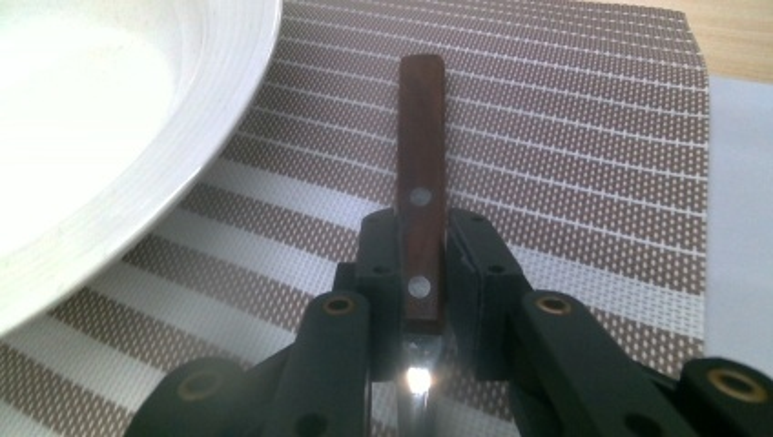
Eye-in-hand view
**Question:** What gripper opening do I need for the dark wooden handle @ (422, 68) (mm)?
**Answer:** I'd put it at 11 mm.

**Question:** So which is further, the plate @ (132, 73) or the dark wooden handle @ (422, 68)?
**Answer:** The farther one is the plate.

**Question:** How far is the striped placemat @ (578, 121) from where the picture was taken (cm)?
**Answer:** Roughly 13.0 cm.

